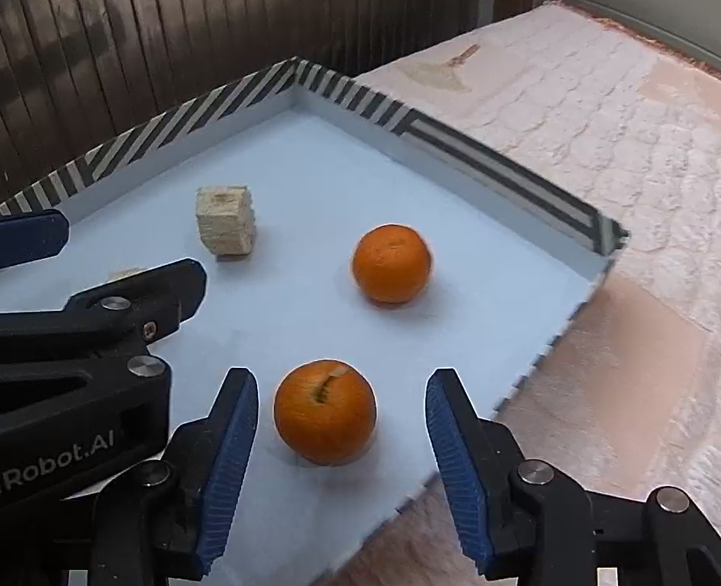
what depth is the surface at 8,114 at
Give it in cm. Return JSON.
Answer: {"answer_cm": 26.5}
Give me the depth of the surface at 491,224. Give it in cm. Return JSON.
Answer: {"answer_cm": 22.6}
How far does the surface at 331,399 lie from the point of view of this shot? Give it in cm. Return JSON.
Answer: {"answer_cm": 13.8}
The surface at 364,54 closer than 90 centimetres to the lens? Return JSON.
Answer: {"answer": true}
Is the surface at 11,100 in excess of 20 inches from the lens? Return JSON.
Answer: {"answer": false}
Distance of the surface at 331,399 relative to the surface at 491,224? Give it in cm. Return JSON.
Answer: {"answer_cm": 13.2}
